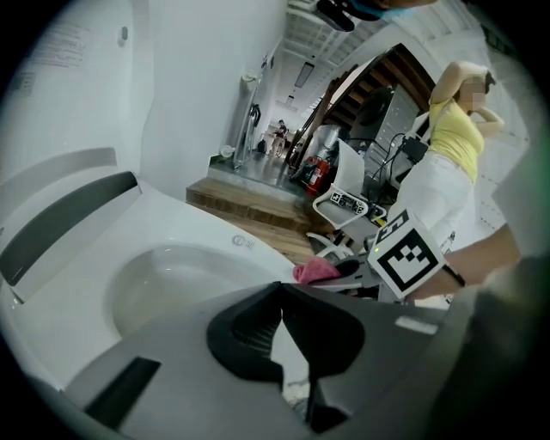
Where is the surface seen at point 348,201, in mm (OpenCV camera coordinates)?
(517, -125, 860)

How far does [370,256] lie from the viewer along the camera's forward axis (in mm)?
125

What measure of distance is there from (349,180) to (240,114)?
1.486 m

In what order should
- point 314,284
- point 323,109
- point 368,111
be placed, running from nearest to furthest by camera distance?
point 314,284 → point 368,111 → point 323,109

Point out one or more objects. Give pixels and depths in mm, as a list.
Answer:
- cloth (316, 271): 202 mm
- seat (203, 237): 251 mm

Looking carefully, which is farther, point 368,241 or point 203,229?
point 203,229

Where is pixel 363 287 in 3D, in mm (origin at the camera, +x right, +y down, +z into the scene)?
(118, 94, 146)

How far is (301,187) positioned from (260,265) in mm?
1551

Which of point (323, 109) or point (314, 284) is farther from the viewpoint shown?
point (323, 109)

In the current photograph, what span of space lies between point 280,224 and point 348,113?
2.706m

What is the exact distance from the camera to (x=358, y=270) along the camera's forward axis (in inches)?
6.65

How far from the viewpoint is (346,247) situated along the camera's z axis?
1.283 meters

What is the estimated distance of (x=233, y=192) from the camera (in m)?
1.060

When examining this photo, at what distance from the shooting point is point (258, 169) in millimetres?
1723

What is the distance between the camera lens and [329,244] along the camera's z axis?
112.2cm

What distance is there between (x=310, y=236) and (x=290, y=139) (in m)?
4.550

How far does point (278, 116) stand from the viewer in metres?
4.066

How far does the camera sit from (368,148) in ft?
3.720
